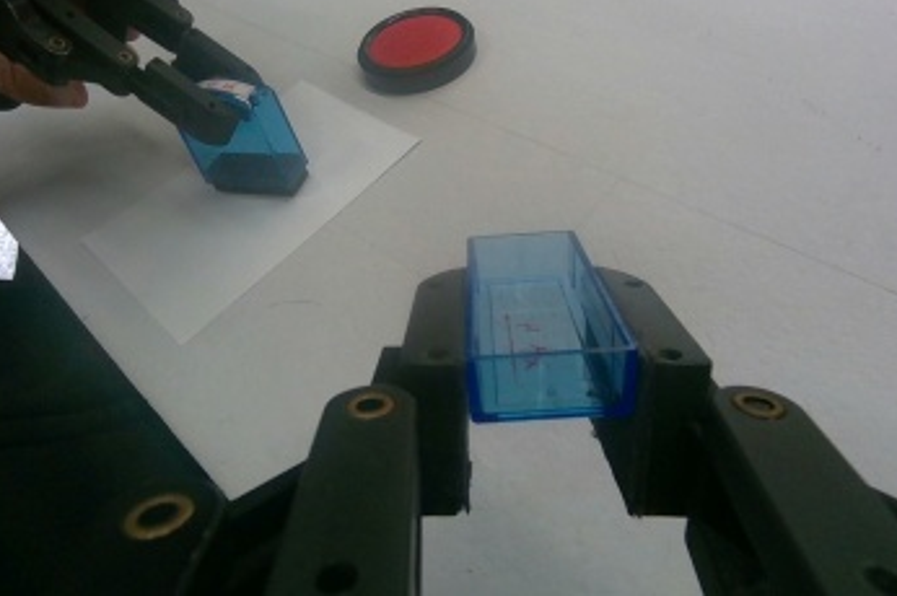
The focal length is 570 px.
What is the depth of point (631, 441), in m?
0.079
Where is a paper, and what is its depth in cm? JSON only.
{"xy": [198, 239], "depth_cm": 27.2}
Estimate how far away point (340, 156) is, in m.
0.291
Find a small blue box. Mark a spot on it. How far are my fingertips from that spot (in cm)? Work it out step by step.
Where the fingertips would meet: pixel (523, 317), depth ≈ 11.2 cm
Small blue box: pixel (255, 164), depth ≈ 26.6 cm
Ahead = object depth - fingertip depth = 26.6 - 11.2 = 15.4 cm
Right of the fingertips ≈ -11.4 cm
Down from the fingertips ≈ -6.3 cm
Total distance = √(ahead² + right² + down²) = √(15.4² + (-11.4)² + (-6.3)²) = 20.2 cm
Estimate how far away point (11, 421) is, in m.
0.219
